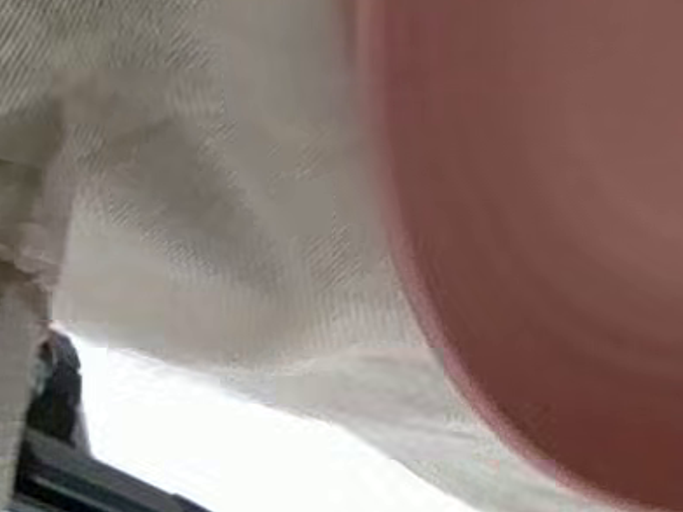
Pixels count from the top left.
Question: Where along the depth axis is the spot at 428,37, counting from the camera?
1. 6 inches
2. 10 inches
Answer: 1

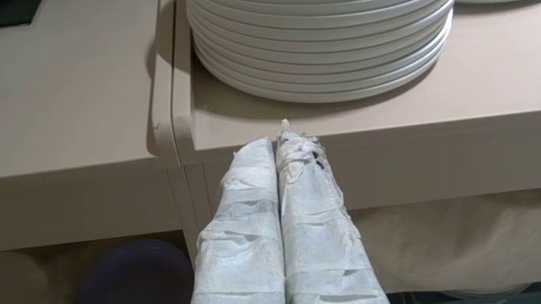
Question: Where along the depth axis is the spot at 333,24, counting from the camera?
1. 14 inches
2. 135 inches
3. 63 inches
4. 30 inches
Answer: 1

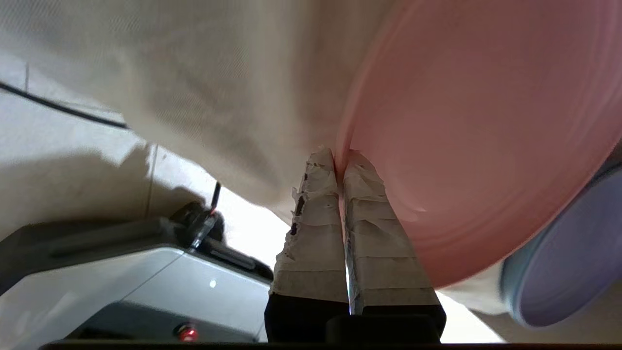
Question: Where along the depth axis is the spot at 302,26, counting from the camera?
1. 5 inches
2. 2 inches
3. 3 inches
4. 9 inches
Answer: 1

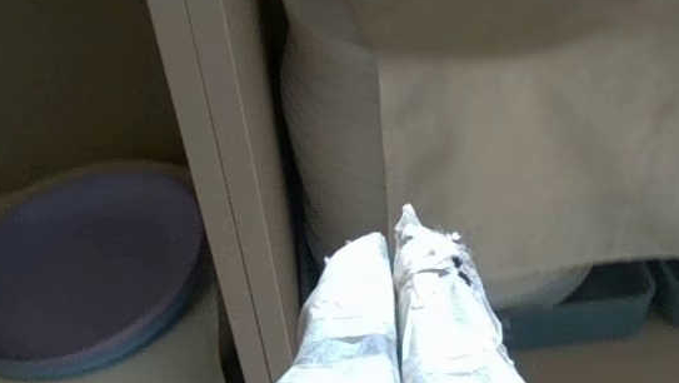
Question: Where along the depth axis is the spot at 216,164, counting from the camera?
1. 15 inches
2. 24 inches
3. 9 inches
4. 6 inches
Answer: 1

